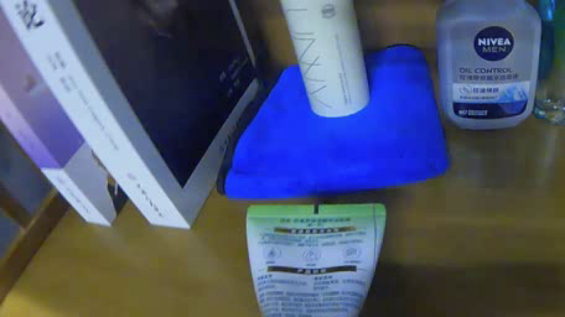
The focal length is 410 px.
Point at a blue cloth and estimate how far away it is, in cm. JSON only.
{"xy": [310, 154], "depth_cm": 23.7}
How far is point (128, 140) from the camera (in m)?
0.19
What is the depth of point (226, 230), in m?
0.24
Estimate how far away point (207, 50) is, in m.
0.25
